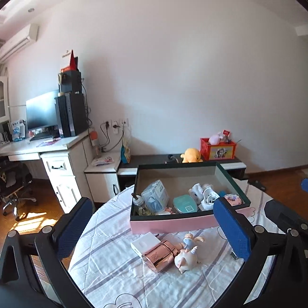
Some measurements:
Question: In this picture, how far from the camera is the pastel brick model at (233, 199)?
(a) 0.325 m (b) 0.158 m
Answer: a

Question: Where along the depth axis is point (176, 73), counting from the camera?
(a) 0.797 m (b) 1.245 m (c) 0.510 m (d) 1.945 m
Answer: b

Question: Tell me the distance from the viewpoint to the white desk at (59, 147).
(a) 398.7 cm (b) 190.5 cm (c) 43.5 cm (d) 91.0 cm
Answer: d

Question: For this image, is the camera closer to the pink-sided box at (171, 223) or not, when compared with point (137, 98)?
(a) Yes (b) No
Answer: a

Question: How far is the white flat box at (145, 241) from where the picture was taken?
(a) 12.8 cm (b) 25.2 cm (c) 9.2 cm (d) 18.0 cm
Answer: b

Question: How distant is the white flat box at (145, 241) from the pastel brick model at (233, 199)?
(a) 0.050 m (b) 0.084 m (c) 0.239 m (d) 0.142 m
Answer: c

